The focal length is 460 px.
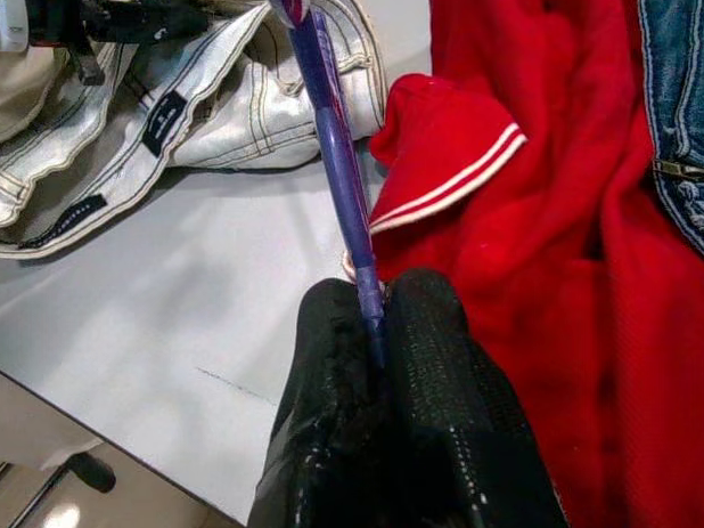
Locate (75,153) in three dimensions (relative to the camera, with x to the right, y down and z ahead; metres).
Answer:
(-0.154, -0.061, 0.255)

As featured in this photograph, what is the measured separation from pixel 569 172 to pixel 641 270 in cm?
4.0

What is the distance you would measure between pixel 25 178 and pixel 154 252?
0.312 ft

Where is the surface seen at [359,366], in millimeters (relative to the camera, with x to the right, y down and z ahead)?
(1, 15, 68)

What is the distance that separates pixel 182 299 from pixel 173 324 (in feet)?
0.045

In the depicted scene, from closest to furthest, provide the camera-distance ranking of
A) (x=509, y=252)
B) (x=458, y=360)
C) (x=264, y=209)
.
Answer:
(x=458, y=360) < (x=509, y=252) < (x=264, y=209)

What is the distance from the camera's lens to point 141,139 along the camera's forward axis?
26.9 centimetres

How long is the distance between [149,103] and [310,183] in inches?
4.02

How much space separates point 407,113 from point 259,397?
129 millimetres

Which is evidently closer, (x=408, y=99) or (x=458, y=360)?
(x=458, y=360)

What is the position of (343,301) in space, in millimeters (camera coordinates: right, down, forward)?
(-2, 7, 84)

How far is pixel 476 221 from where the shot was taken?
0.501 ft

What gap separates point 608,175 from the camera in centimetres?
15.3

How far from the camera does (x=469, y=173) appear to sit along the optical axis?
0.153m

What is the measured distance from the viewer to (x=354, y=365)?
0.222ft

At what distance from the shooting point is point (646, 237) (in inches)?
5.72

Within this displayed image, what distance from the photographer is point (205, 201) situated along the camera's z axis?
0.253 meters

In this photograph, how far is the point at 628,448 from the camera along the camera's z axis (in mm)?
107

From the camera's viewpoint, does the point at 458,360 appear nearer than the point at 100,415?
Yes

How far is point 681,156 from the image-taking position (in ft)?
0.501

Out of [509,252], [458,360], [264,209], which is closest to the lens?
[458,360]

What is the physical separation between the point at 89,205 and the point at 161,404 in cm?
13.5

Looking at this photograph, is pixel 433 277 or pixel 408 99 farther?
pixel 408 99
